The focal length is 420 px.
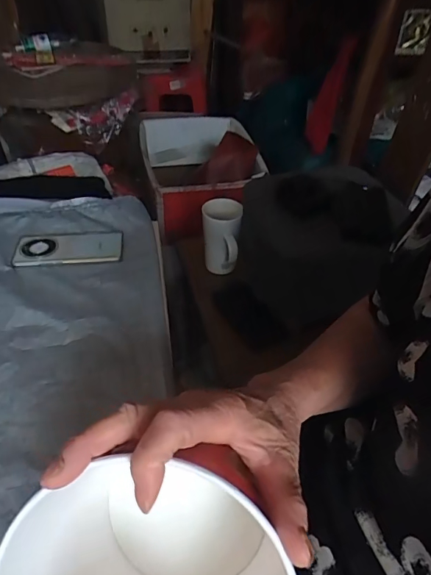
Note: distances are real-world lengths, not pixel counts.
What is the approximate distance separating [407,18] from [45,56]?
1193mm

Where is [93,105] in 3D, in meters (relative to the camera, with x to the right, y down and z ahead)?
(-0.375, -0.558, 1.301)

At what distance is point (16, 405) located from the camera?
45.8 cm

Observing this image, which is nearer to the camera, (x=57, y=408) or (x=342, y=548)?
(x=342, y=548)

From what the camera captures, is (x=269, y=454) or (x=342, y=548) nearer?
(x=269, y=454)

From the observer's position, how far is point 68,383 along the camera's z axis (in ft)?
1.60

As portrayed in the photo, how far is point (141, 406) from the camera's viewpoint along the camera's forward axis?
0.24 metres

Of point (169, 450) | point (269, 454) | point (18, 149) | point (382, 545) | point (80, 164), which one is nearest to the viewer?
point (169, 450)

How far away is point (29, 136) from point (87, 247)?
81.3 centimetres

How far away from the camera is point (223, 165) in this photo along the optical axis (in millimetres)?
1517

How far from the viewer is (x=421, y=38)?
1.45 meters

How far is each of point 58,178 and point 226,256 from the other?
539 millimetres

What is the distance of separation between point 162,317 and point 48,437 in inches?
7.77

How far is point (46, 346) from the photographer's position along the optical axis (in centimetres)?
52.3

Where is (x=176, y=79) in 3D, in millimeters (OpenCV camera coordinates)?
(-216, -1144, 2328)

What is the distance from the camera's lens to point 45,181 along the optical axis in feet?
3.55

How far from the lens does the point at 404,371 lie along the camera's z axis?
0.32 meters

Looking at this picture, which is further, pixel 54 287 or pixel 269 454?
pixel 54 287

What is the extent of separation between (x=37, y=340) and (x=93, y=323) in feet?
0.23

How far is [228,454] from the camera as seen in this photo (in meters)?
0.27

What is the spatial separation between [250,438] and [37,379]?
321 millimetres

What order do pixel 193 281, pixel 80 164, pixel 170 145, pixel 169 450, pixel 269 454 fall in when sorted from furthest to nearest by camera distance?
1. pixel 170 145
2. pixel 80 164
3. pixel 193 281
4. pixel 269 454
5. pixel 169 450

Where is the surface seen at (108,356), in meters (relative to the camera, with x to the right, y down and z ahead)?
(-0.130, 0.084, 0.514)
